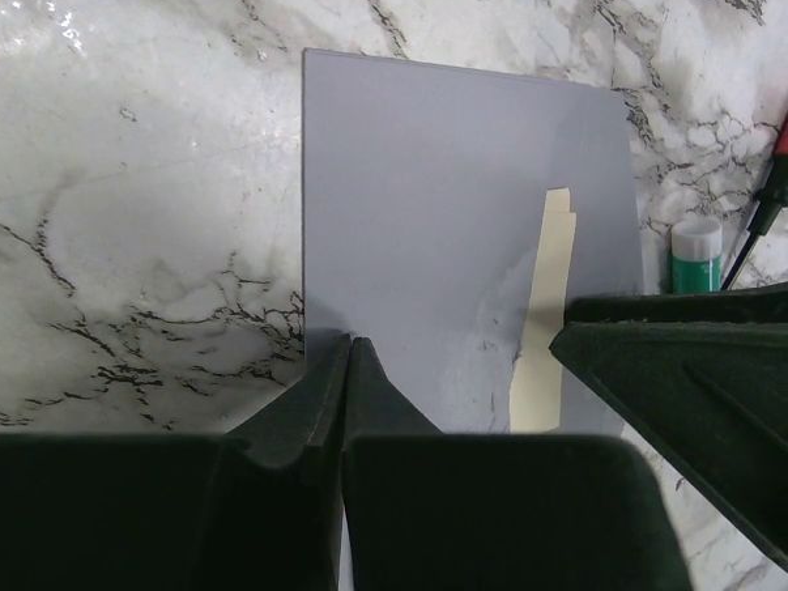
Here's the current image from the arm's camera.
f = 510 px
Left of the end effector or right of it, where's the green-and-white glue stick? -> Confirmed: right.
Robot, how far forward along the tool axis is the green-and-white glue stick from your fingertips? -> Around 3 inches forward.
